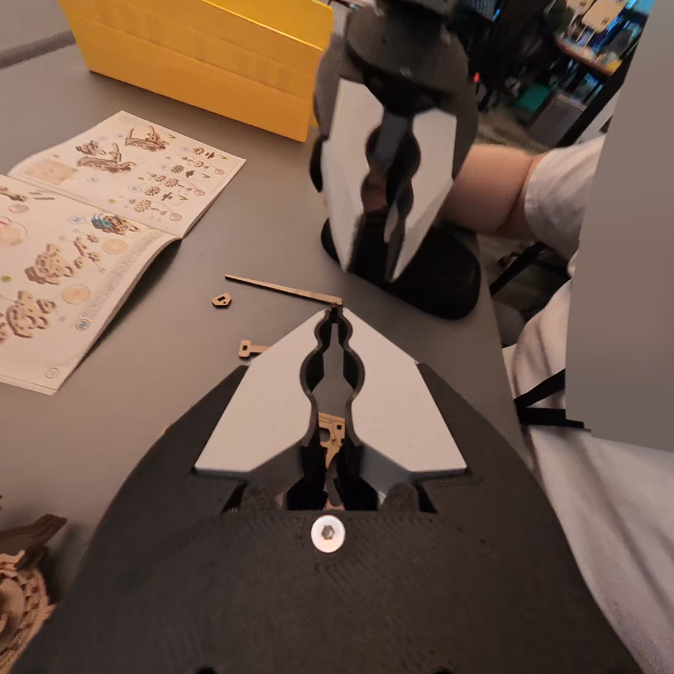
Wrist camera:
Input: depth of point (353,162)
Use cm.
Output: About 13.9 cm.
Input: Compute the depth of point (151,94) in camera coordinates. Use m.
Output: Approximately 0.354 m.
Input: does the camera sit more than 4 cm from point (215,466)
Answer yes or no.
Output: Yes
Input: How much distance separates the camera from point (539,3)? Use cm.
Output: The camera is 137.8 cm from point (539,3).
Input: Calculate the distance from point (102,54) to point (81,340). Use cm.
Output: They're about 37.3 cm apart.
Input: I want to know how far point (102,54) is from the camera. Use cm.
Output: About 32.6 cm from the camera.
